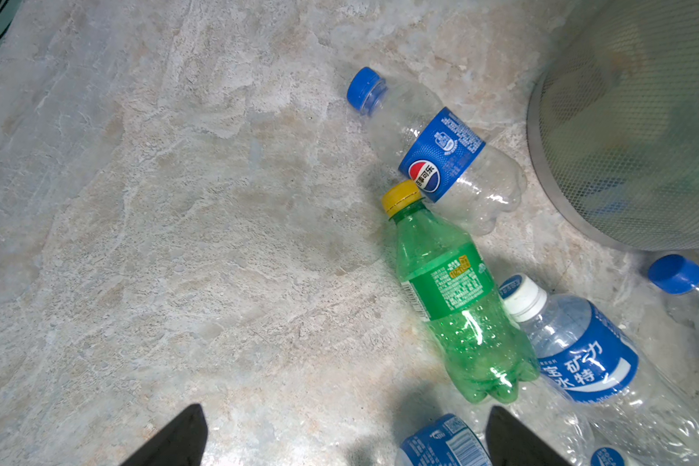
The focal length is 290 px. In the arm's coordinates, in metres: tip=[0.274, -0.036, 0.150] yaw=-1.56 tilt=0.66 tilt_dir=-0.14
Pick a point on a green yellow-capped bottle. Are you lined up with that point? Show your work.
Green yellow-capped bottle: pixel (455, 298)
Going straight down, the gripper lands at: (320, 353)
Offset right in the picture: about 0.086 m
Offset up in the picture: about 0.039 m
Picture right, in the arm's axes = (cos(yaw), sin(yaw)) = (cos(-1.56), sin(-1.56)) = (0.011, -1.000)
Picture up, in the arm's axes = (-sin(yaw), cos(yaw)) = (1.000, 0.011)
Move = offset right * picture right + offset up * picture up = 0.086 * (0.011, -1.000) + 0.039 * (1.000, 0.011) = (0.040, -0.086) m
Goal = tip + move = (0.274, -0.036) + (0.040, -0.086) = (0.314, -0.122) m
Length of the move = sqrt(0.040^2 + (-0.086)^2) = 0.095 m
Lined up (within 0.02 m)? 0.095 >= 0.02, so no
